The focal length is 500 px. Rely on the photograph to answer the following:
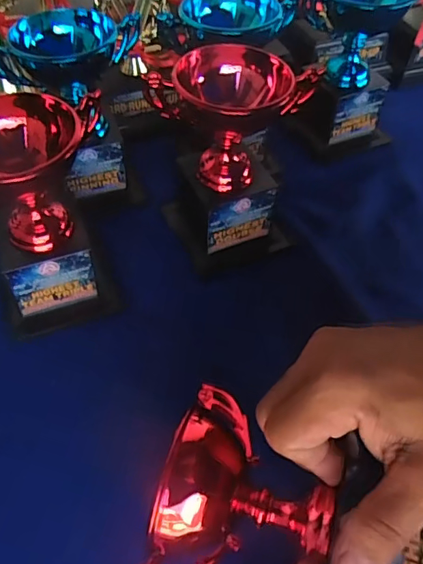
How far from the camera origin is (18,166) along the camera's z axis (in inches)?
11.65

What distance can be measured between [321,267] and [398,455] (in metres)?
0.204

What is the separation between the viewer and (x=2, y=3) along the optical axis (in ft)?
1.284

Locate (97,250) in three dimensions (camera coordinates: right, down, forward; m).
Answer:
(-0.091, -0.025, 0.389)

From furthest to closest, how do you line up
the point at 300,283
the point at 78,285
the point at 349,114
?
1. the point at 349,114
2. the point at 300,283
3. the point at 78,285

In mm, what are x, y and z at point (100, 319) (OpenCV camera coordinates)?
(-84, 28, 372)

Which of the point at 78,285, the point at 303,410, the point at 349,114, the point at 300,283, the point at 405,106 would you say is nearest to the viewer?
the point at 303,410

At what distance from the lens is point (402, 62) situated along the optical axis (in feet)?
1.852

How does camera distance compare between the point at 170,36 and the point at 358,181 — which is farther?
the point at 358,181

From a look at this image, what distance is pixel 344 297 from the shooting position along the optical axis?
0.401 meters

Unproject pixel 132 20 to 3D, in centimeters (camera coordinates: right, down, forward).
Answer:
(-6.0, -19.9, 36.1)

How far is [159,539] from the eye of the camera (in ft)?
0.820

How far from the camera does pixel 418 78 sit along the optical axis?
1.846 feet

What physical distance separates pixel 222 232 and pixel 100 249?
0.098 m

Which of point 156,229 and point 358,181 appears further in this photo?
point 358,181

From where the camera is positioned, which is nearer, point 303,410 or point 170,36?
point 303,410

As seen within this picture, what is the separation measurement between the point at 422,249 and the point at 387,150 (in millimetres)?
122

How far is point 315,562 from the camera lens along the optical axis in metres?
0.241

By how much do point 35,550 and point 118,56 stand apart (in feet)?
1.116

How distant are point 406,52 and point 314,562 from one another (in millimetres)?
536

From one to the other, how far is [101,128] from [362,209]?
243mm

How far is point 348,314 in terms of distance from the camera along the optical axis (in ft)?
1.293

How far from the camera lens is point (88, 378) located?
348mm
